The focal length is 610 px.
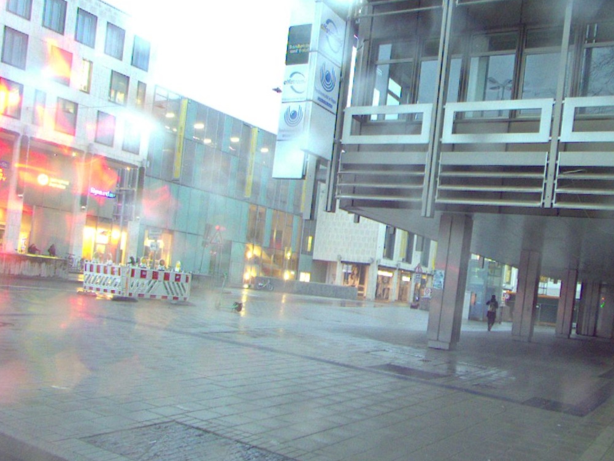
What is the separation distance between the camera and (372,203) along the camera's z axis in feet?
48.7

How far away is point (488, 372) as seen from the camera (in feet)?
36.2

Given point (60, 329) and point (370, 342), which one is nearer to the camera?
point (60, 329)

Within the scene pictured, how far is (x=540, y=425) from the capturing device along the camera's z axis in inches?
267

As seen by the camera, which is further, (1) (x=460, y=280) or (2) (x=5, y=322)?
(1) (x=460, y=280)

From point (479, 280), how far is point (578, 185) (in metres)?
30.9

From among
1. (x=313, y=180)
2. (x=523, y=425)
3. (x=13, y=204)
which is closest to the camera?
(x=523, y=425)

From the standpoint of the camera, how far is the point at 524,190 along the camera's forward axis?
11.6 metres

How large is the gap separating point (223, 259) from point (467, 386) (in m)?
17.9

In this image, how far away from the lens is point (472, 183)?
1341 cm

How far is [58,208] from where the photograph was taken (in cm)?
5377

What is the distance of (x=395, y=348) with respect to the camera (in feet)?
43.3

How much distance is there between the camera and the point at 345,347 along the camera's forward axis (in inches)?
500

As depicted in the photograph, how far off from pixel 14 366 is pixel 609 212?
10569mm

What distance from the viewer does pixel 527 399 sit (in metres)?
8.44

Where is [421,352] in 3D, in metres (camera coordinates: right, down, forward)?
(2.57, 2.61, 13.17)

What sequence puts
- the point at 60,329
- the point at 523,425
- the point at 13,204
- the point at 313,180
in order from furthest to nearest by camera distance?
the point at 13,204 > the point at 313,180 > the point at 60,329 > the point at 523,425

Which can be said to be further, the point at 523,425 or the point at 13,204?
the point at 13,204

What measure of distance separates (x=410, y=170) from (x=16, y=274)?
18.6 meters

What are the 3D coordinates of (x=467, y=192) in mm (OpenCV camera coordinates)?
(3612, -818, 13408)

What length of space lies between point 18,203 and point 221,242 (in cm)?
2840

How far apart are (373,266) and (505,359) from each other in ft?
202

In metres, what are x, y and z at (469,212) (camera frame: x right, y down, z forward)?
(3.68, -0.39, 13.46)
